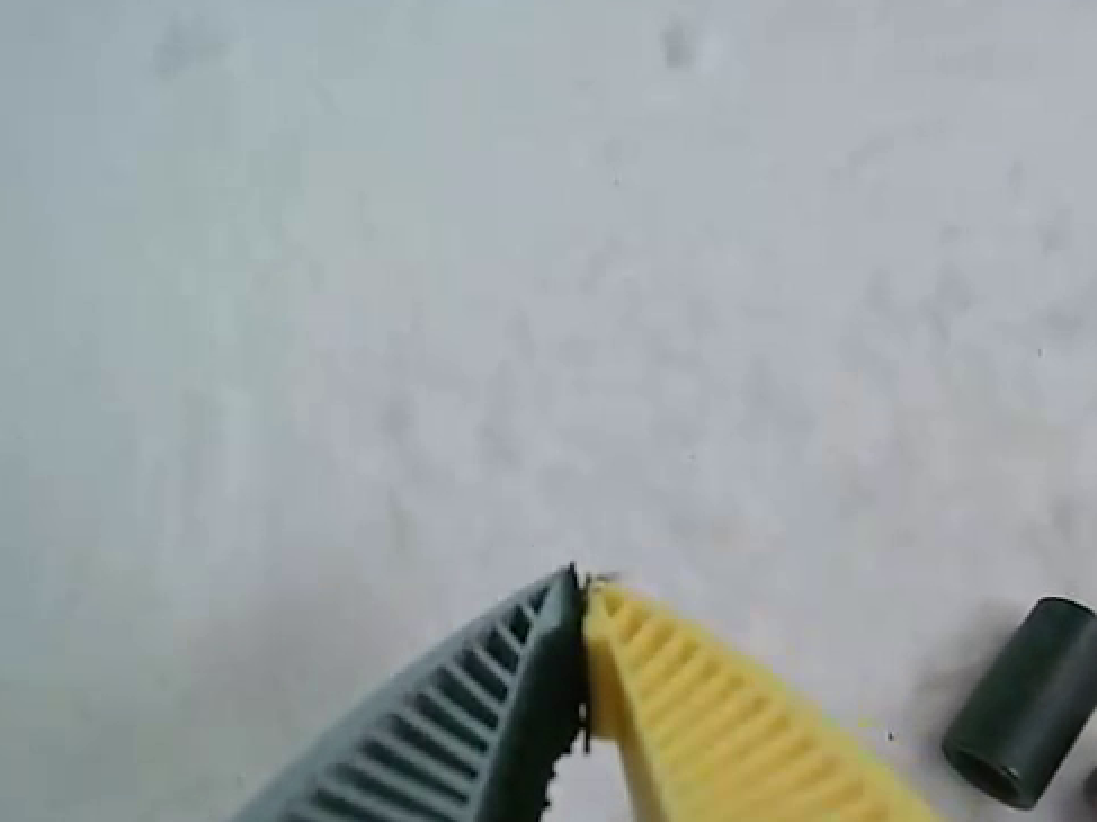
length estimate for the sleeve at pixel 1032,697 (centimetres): 3.8
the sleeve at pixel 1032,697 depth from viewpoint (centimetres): 17.7
